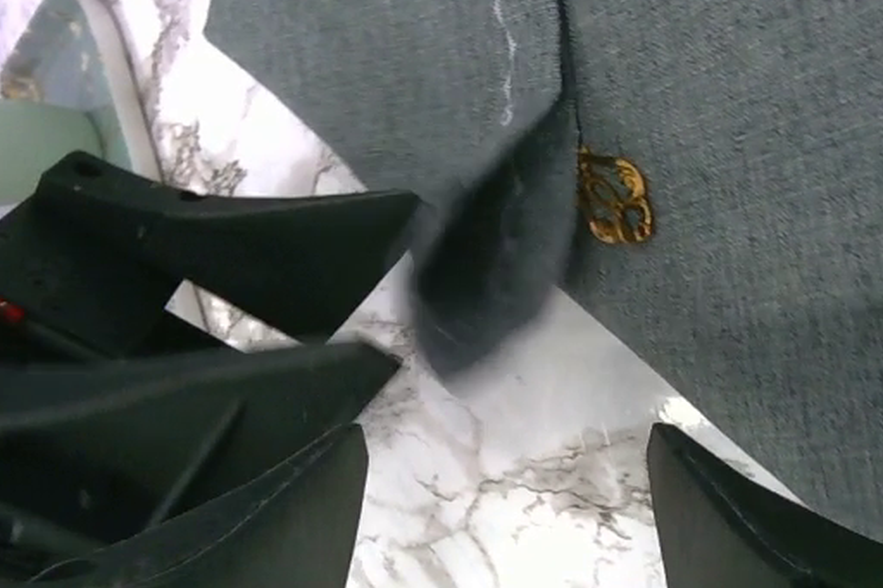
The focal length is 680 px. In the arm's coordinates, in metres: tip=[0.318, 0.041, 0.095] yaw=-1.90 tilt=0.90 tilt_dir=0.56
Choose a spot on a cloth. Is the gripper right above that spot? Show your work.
Cloth: pixel (844, 112)
Where the gripper would land: (689, 352)
Gap right in the image ≈ 0.034 m
Gap up in the image ≈ 0.068 m
Image right, in the arm's axes = (cos(yaw), sin(yaw)) = (cos(-1.90), sin(-1.90)) = (-0.323, -0.946)
Image up, in the arm's axes = (-sin(yaw), cos(yaw)) = (0.946, -0.323)
Move = gap right × image right + gap up × image up = 0.034 × (-0.323, -0.946) + 0.068 × (0.946, -0.323) = (0.053, -0.054) m
Target = tip + move = (0.318, 0.041) + (0.053, -0.054) = (0.371, -0.013) m
Length of the move = √(0.053² + (-0.054)²) = 0.076 m
Lined up (within 0.02 m)? 0.076 ≥ 0.02, so no
